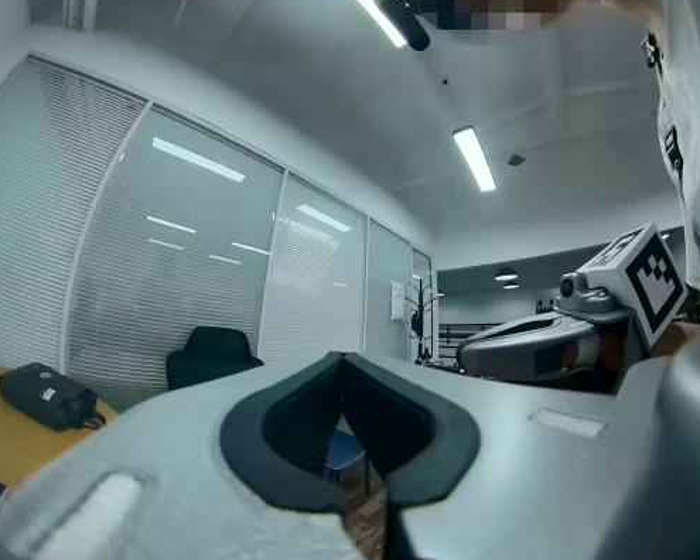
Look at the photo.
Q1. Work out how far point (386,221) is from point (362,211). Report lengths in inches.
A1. Approx. 20.4 in

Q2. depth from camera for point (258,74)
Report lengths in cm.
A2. Approx. 124.7 cm

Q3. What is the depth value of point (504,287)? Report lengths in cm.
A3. Approx. 563.1 cm

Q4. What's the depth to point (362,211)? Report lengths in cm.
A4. Approx. 224.2 cm

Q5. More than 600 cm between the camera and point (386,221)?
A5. No

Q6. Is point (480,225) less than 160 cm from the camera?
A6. No

